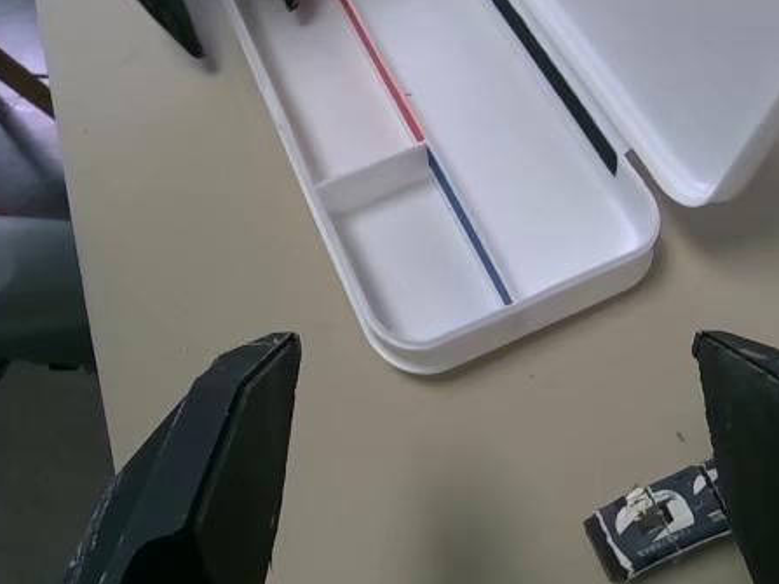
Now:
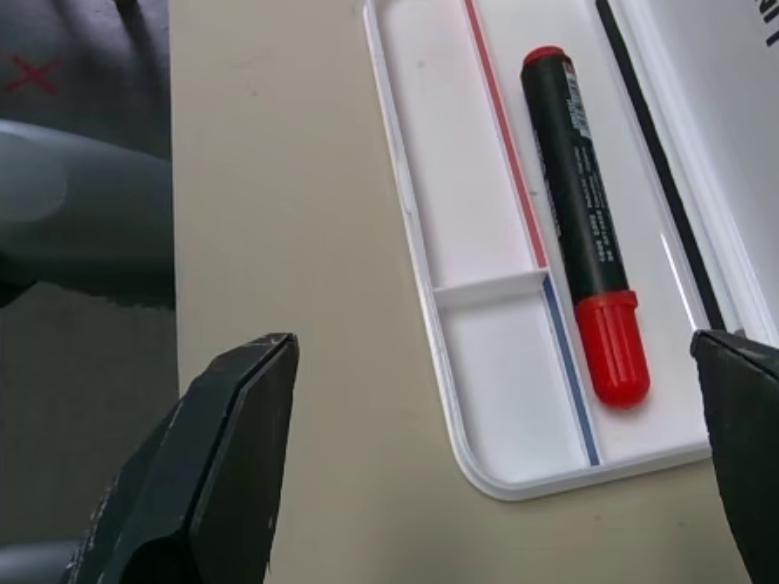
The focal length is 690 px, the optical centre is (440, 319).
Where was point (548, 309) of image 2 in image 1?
[439, 186]
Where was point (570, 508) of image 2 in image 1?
[502, 368]
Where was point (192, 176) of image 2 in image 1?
[82, 168]
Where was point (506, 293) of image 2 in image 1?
[397, 185]
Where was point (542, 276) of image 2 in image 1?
[424, 151]
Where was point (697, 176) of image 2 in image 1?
[555, 27]
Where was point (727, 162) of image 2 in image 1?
[576, 0]
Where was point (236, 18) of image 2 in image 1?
[104, 25]
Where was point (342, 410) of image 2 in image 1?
[255, 335]
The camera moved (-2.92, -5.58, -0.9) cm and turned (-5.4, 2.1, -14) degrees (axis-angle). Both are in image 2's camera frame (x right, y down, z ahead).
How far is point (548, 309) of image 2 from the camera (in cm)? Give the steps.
Same point in image 1: (439, 186)
Lens distortion: small
Corrected for the turn = (439, 186) rotated by (5.4, -2.1, 14) degrees = (455, 118)
Parallax in y = 118 - 309 = -191 px
Pixels from centre = 118 - 319 = -201 px
Depth = (focal length · move down - pixels from centre · move ahead) / parallax = (690 · (-5.58) - (-201) · (-0.9)) / (-191) = (-3850.2 - 180.9) / (-191) = -4031.1 / (-191) = 21.1 cm
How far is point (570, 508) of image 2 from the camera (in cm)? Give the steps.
Same point in image 1: (502, 368)
Lens distortion: small
Corrected for the turn = (502, 368) rotated by (5.4, -2.1, 14) degrees = (471, 314)
Parallax in y = 314 - 508 = -194 px
Pixels from centre = 314 - 319 = -5 px
Depth = (focal length · move down - pixels from centre · move ahead) / parallax = (690 · (-5.58) - (-5) · (-0.9)) / (-194) = (-3850.2 - 4.5) / (-194) = -3854.7 / (-194) = 19.9 cm
